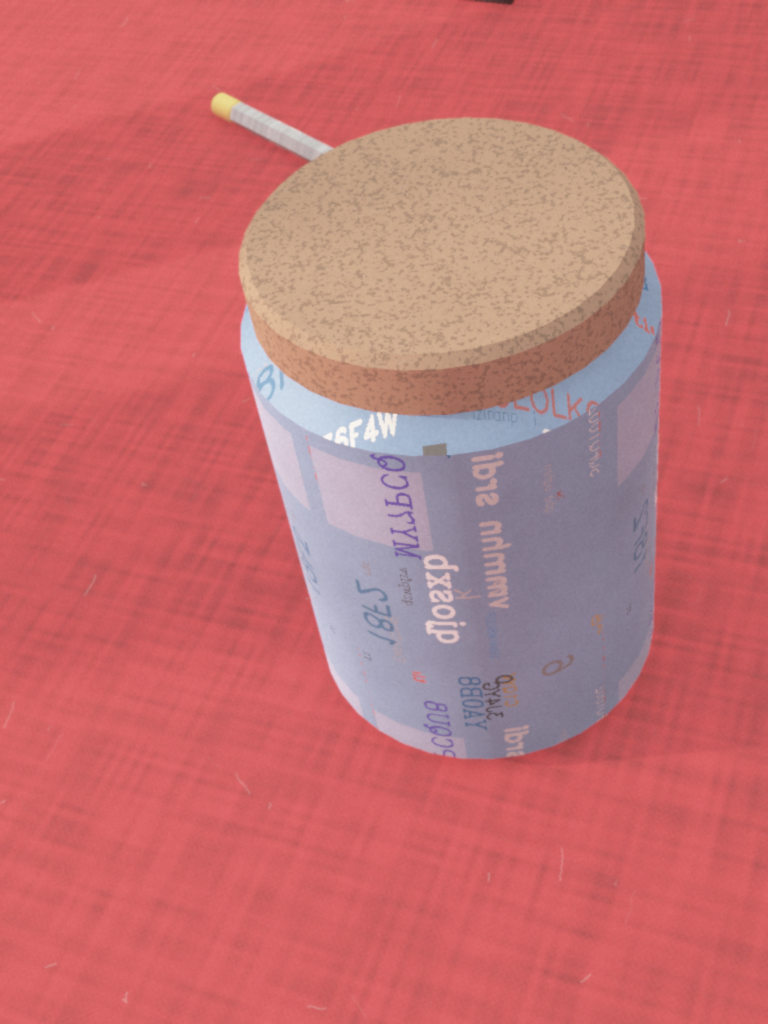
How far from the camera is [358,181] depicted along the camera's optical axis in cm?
27.3

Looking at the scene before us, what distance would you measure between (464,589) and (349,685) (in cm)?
6.5

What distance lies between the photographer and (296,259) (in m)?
0.258

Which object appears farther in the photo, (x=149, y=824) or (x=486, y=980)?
(x=149, y=824)

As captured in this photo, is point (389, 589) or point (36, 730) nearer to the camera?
point (389, 589)

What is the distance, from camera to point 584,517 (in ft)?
0.880

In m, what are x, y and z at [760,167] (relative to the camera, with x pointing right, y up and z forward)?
(0.134, 0.123, 0.477)

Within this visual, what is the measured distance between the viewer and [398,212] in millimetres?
264

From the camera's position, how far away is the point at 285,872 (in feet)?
1.034

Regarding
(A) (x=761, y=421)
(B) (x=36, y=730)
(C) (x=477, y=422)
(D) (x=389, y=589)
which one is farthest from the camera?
(A) (x=761, y=421)

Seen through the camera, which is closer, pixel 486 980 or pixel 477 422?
pixel 477 422

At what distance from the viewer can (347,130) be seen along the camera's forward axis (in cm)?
52.9

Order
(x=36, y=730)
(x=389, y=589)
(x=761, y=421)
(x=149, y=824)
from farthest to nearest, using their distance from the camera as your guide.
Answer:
(x=761, y=421), (x=36, y=730), (x=149, y=824), (x=389, y=589)

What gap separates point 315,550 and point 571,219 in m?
0.089

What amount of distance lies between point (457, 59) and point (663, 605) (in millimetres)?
296

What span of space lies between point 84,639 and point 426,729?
10.9 cm

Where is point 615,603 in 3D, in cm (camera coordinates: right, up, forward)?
(5.2, -2.0, 29.8)

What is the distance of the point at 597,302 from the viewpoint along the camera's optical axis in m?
0.239

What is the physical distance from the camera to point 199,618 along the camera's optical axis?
371mm

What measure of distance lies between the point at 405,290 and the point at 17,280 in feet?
0.930

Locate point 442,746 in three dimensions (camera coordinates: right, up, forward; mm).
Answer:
(14, -56, 321)

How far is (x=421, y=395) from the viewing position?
0.239 m

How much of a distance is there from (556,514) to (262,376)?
6.4cm
